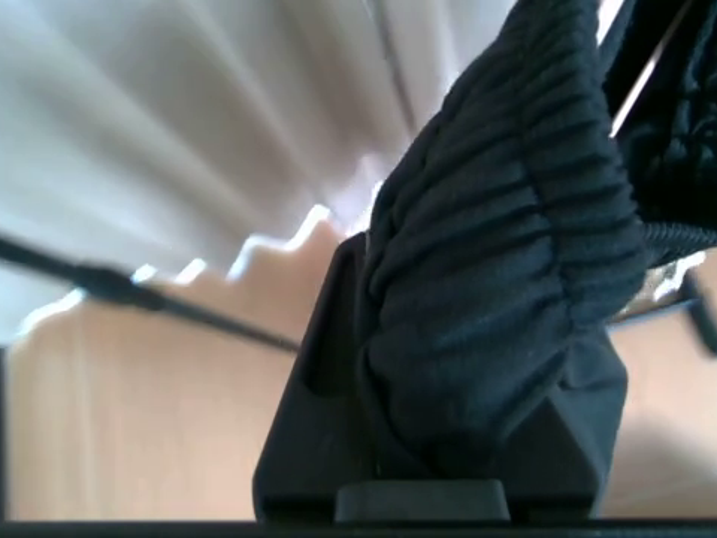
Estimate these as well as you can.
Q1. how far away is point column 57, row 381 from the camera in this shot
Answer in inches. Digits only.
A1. 57.5

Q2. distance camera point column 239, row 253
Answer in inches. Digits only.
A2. 55.7

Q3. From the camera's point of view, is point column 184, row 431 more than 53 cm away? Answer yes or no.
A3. yes

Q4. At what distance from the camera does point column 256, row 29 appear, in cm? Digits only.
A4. 74.4

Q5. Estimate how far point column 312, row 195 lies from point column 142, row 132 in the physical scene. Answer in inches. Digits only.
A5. 17.1

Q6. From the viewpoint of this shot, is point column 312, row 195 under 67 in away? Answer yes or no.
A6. yes

